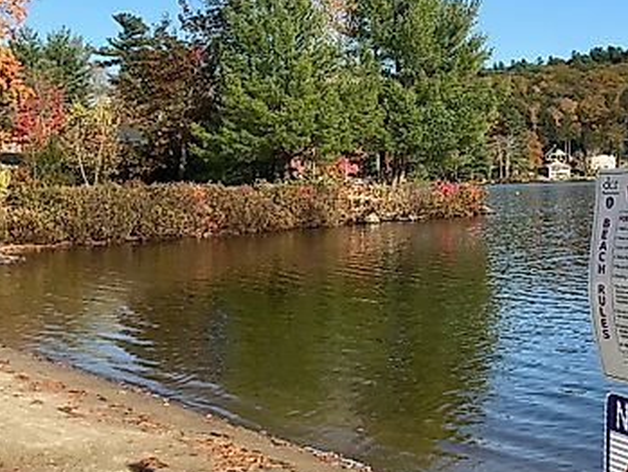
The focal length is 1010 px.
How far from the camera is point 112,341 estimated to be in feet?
55.2

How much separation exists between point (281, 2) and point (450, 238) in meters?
14.7

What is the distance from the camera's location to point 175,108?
48013mm

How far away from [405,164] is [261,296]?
31912 millimetres

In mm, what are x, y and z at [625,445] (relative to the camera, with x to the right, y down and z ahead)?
(1000, 671, 3260)

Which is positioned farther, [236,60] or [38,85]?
[38,85]

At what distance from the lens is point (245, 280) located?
2531 cm

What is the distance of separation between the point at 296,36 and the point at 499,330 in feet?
102

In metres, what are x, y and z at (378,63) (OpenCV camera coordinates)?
(3.31, -8.75, 50.93)

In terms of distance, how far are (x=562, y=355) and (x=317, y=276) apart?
462 inches

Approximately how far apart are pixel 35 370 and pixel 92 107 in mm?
36943

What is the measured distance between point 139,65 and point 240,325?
32310 millimetres

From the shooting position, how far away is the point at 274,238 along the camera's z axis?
39.9 meters

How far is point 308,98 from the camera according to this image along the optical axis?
147ft

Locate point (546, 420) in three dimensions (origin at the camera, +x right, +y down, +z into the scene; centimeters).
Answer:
(250, 198, 1093)

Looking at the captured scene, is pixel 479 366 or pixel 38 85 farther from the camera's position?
pixel 38 85

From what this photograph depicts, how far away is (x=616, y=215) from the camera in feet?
10.8

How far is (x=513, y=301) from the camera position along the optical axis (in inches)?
811

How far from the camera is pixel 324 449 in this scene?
9975 mm

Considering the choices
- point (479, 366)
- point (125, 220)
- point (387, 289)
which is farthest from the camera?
point (125, 220)

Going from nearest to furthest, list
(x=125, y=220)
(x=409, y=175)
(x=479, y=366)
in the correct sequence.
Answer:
(x=479, y=366)
(x=125, y=220)
(x=409, y=175)

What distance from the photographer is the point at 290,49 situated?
45.5 metres
